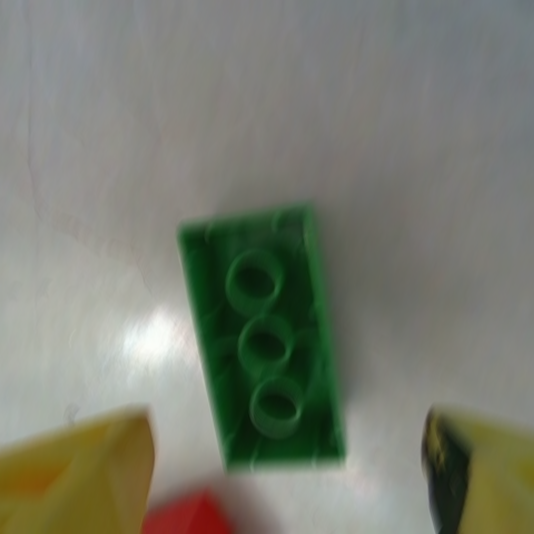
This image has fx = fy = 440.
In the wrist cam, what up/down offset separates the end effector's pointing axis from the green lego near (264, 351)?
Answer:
Move 0.5 centimetres up.
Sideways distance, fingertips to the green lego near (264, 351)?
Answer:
Something like 0.6 centimetres to the left.
